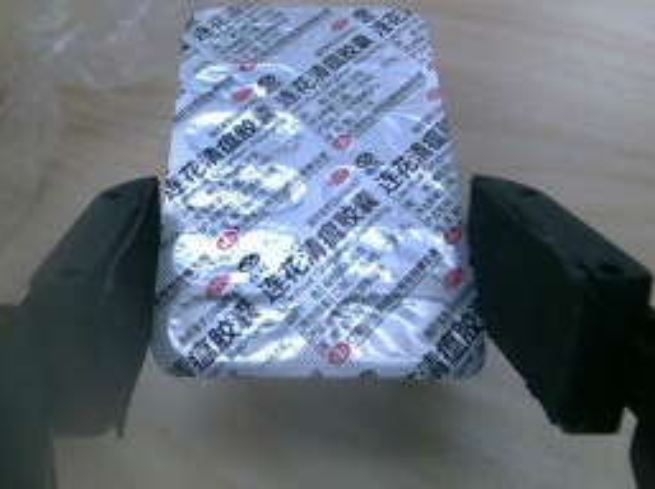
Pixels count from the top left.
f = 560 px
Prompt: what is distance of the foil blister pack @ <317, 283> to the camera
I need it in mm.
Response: 90mm

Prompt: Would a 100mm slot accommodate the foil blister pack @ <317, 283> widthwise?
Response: Yep

